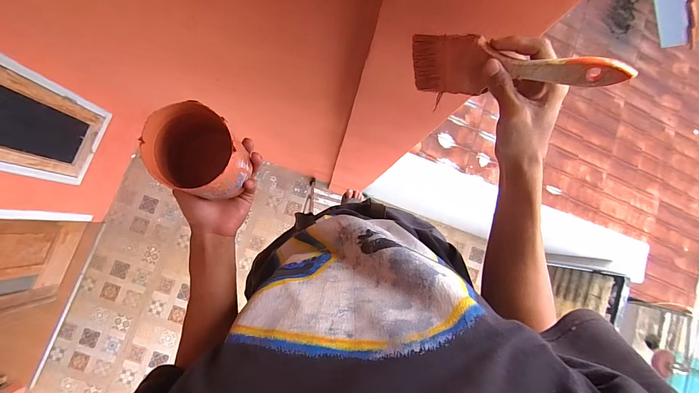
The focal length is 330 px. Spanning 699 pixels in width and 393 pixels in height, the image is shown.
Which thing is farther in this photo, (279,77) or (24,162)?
(279,77)

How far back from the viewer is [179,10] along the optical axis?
1.750 metres

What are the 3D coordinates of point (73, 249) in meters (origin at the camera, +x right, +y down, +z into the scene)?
(-1.803, 0.347, 2.129)

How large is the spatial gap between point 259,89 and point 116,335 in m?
1.904

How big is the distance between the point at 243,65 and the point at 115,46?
2.145ft

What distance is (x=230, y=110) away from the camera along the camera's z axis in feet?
7.263

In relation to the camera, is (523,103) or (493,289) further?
(493,289)

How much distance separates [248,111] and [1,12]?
1166 millimetres

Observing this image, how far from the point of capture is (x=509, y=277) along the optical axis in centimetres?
38.9

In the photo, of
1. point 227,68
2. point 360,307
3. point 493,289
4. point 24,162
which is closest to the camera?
point 360,307

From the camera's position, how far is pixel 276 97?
7.024ft

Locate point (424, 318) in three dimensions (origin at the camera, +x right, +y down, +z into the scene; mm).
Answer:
(55, 90, 240)

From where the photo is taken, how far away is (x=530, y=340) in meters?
0.216

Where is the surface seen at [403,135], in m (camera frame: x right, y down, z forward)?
(0.148, -0.168, 0.892)

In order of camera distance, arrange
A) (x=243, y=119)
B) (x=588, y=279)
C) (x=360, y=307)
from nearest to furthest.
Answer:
(x=360, y=307), (x=588, y=279), (x=243, y=119)

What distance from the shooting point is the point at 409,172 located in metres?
2.357

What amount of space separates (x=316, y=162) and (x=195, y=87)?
0.904 metres

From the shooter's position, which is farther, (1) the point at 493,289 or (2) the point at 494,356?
(1) the point at 493,289

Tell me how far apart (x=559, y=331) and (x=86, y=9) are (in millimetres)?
2163

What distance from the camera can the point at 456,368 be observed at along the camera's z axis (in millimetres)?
194

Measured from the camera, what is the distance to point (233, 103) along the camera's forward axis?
2177mm

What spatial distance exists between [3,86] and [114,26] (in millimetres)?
569

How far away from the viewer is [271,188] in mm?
2399
